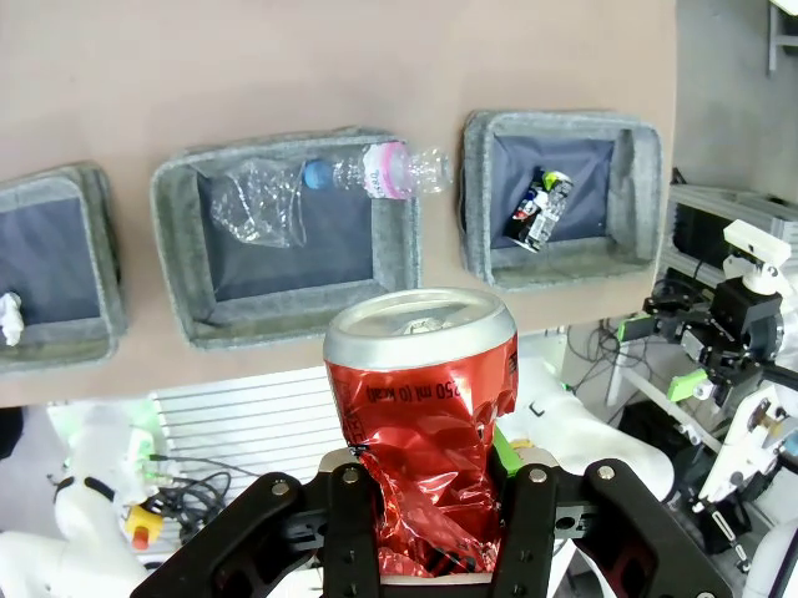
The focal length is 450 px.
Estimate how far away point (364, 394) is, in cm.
11.0
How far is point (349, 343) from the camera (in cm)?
11.1
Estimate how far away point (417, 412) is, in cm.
10.8
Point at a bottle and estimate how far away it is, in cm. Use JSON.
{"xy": [383, 168], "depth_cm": 43.8}
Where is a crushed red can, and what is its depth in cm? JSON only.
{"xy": [422, 361], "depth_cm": 10.4}
